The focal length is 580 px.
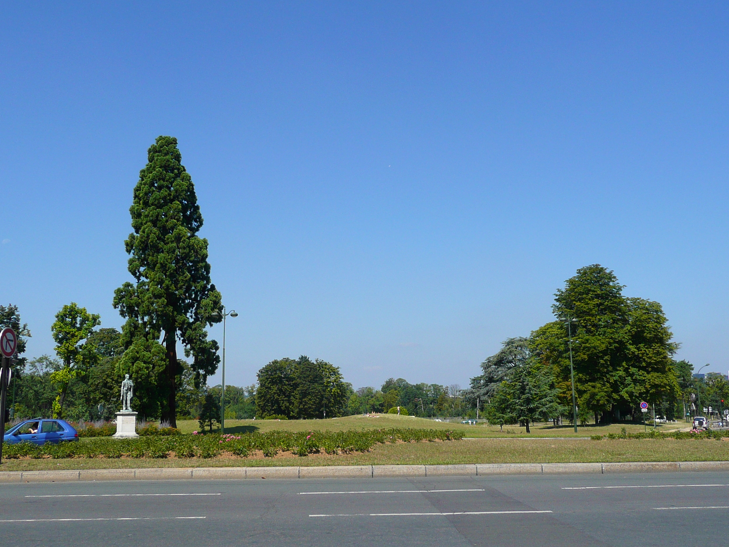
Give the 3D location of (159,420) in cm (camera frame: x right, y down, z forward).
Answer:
(-1446, 1034, 4058)

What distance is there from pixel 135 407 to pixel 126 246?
11345 millimetres

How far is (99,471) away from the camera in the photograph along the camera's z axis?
14.7m

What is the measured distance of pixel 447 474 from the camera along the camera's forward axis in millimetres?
15154

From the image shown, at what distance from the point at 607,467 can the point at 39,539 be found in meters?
13.6

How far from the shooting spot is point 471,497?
11.3m

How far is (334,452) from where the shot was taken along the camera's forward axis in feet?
58.4

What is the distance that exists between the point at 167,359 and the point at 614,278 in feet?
139

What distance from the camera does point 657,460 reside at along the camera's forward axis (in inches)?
634

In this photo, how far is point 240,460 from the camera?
55.0 feet

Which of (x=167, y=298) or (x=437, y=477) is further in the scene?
(x=167, y=298)

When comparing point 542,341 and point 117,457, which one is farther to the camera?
point 542,341

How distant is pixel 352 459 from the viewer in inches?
661

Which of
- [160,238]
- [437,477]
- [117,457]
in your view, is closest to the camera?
[437,477]

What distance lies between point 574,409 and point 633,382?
8.69 m

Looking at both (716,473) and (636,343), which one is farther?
(636,343)

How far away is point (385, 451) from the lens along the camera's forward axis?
19.0 m

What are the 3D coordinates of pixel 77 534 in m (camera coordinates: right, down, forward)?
(-4.08, 3.71, 8.16)

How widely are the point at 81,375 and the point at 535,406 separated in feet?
140

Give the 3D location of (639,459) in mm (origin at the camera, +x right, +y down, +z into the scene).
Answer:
(7829, 5291, 16499)

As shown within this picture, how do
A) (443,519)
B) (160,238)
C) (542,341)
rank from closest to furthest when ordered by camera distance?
(443,519)
(160,238)
(542,341)

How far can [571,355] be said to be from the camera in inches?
1972

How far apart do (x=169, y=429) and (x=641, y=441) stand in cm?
2653
